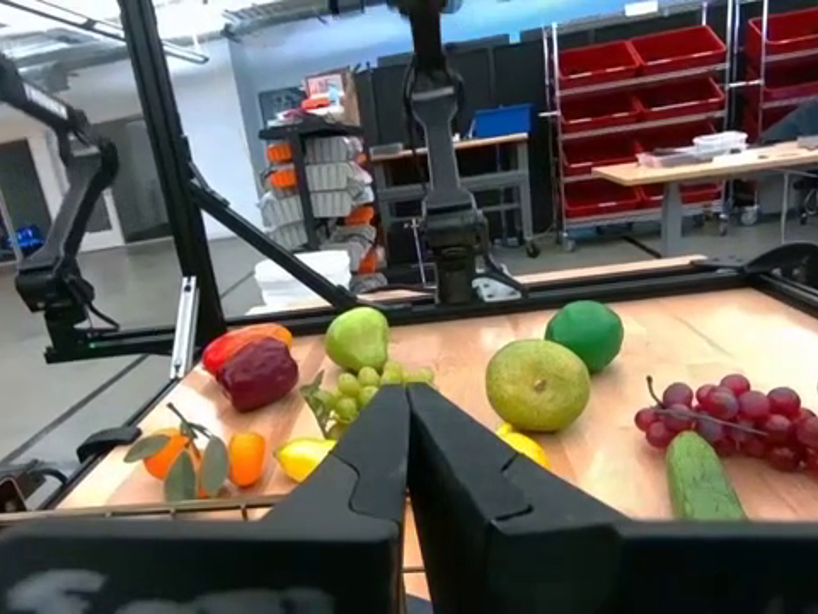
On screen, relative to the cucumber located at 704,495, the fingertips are higher.
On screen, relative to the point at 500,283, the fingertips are lower.
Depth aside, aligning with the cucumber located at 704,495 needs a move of 185 millimetres right and 145 millimetres down.
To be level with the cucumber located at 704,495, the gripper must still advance 150 millimetres.
